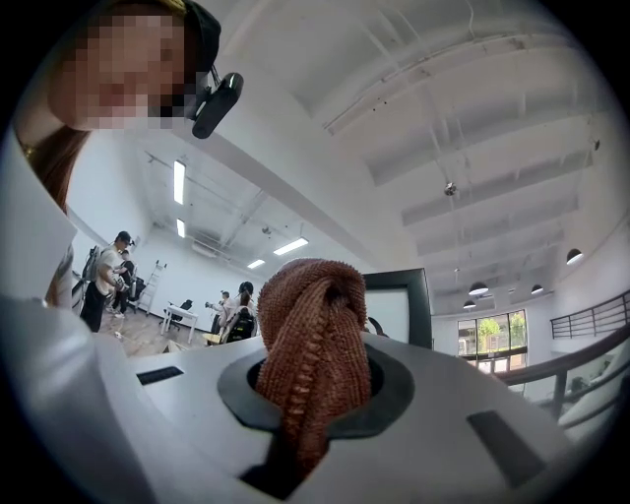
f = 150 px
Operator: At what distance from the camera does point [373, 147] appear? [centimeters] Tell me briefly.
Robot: Point [373, 147] is at a depth of 197 centimetres.
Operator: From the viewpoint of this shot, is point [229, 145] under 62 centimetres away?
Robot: no
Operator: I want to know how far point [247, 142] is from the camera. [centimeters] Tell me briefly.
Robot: Point [247, 142] sits 89 centimetres from the camera.
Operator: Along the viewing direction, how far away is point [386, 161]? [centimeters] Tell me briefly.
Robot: The z-distance from the camera to point [386, 161] is 216 centimetres.
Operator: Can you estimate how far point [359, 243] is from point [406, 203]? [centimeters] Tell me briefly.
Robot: The 3D distance between point [406, 203] and point [359, 243] comes to 217 centimetres.
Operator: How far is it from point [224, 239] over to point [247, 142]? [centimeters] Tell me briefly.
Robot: Taking depth into account, point [224, 239] and point [247, 142] are 537 centimetres apart.
